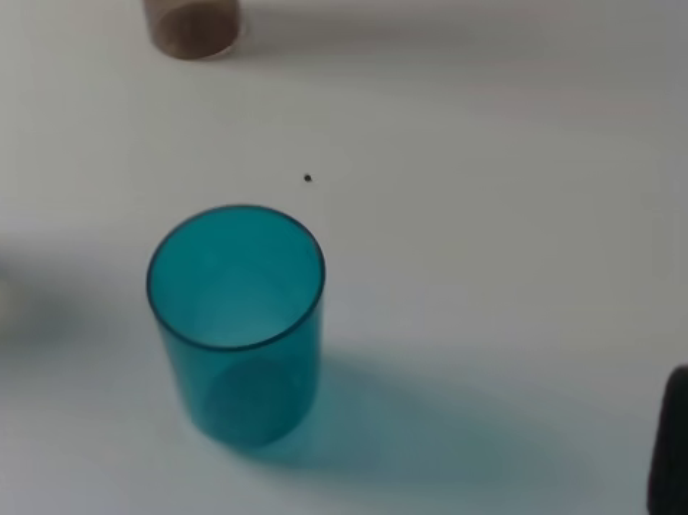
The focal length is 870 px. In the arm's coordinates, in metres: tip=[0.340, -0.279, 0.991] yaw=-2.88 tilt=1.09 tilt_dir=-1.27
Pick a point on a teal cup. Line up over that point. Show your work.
Teal cup: pixel (238, 321)
Spot straight below the gripper: below the picture
Gap right in the picture ≈ -0.033 m
Gap up in the picture ≈ 0.157 m
Picture right, in the arm's axes = (cos(yaw), sin(yaw)) = (cos(-2.88), sin(-2.88)) = (-0.966, -0.259)
Picture up, in the arm's axes = (-sin(yaw), cos(yaw)) = (0.259, -0.966)
Move = gap right × picture right + gap up × picture up = -0.033 × (-0.966, -0.259) + 0.157 × (0.259, -0.966) = (0.073, -0.143) m
Target = tip + move = (0.340, -0.279) + (0.073, -0.143) = (0.413, -0.422) m
Length of the move = √(0.073² + (-0.143)²) = 0.161 m
Already lined up (within 0.02 m)? 0.161 ≥ 0.02, so no
